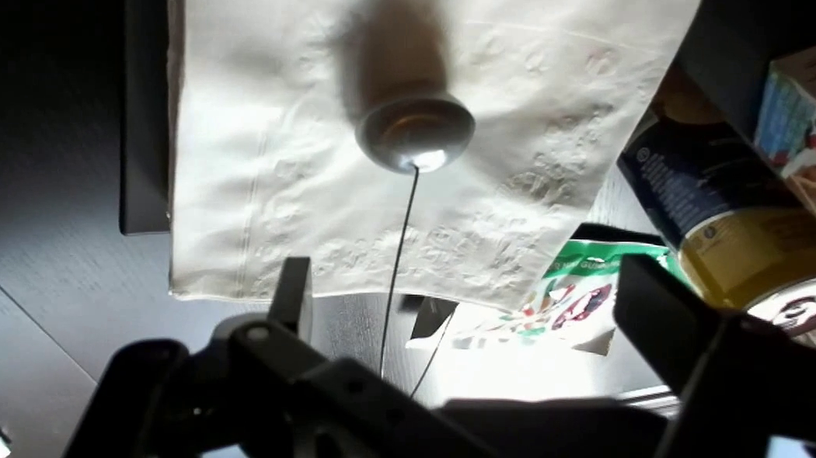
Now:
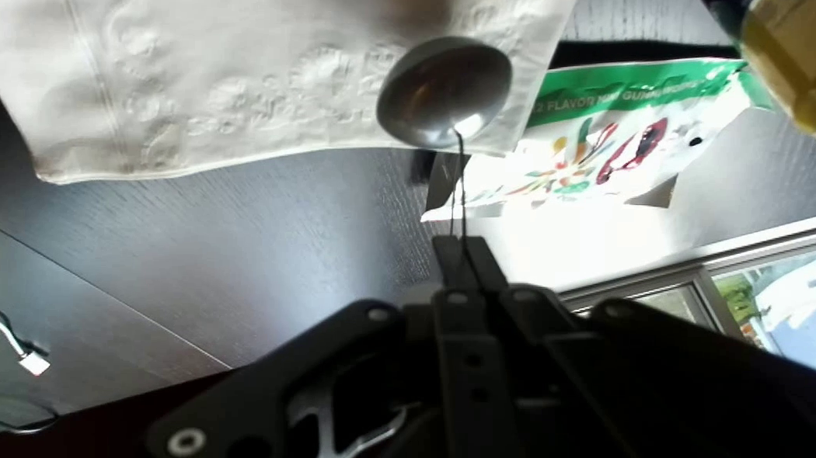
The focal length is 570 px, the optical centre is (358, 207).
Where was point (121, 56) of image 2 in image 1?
[269, 218]
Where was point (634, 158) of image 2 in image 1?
[582, 312]
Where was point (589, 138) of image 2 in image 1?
[552, 294]
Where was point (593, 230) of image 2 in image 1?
[541, 369]
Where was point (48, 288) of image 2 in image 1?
[45, 374]
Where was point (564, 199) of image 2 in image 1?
[524, 340]
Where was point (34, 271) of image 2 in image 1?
[40, 356]
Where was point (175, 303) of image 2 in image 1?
hidden
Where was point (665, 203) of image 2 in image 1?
[604, 351]
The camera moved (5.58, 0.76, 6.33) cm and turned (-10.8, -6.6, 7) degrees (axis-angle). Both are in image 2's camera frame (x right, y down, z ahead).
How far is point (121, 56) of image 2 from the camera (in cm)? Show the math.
Match in image 1: (269, 218)
Lens distortion: small
With the camera's turn undone = (269, 218) rotated by (10.8, 6.6, -7) degrees = (330, 117)
Shift in x = 330 − 121 = 209 px
Pixels from centre = 330 − 358 = -28 px
Depth = (focal length × move right − pixels from centre × move ahead) ÷ shift = (570 × 5.58 − (-28) × 6.33) ÷ 209 = (3180.6 − (-177.24)) ÷ 209 = 3357.84 ÷ 209 = 16.1 cm
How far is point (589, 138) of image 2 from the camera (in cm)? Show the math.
Match in image 1: (552, 294)
Lens distortion: small
With the camera's turn undone = (552, 294) rotated by (10.8, 6.6, -7) degrees = (630, 158)
Shift in x = 630 − 589 = 41 px
Pixels from centre = 630 − 358 = 272 px
Depth = (focal length × move right − pixels from centre × move ahead) ÷ shift = (570 × 5.58 − 272 × 6.33) ÷ 41 = (3180.6 − 1721.76) ÷ 41 = 1458.84 ÷ 41 = 35.6 cm
